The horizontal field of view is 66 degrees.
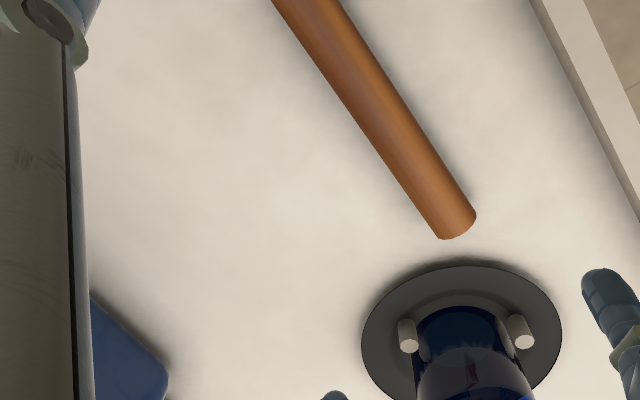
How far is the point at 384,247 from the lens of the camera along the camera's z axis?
425mm

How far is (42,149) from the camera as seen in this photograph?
55mm

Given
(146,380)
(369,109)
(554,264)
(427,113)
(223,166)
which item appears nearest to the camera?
(369,109)

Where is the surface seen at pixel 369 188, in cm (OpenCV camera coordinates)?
(4.0, -0.9, 40.0)

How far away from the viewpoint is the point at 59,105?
0.061m

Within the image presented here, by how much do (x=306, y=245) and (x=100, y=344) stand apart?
197 mm

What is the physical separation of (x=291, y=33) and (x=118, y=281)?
0.275 m

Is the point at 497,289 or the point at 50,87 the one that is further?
the point at 497,289

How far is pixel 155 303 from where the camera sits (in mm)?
466

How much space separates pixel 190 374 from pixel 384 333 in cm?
20.6

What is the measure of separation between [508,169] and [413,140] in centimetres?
9.3

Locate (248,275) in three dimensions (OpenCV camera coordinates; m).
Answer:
(-0.064, 0.068, 0.446)

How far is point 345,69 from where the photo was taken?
323 millimetres

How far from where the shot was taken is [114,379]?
0.423m

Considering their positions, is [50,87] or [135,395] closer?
[50,87]

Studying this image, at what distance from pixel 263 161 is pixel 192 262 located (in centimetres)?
12.0

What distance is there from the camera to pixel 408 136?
0.344m

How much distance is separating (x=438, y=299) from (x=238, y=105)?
0.239 m

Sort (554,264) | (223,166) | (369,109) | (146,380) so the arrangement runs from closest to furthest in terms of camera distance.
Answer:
(369,109) → (223,166) → (554,264) → (146,380)

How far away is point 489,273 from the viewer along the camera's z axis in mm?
417

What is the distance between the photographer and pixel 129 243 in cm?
43.7

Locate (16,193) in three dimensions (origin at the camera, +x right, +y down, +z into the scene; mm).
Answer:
(-31, -1, 50)
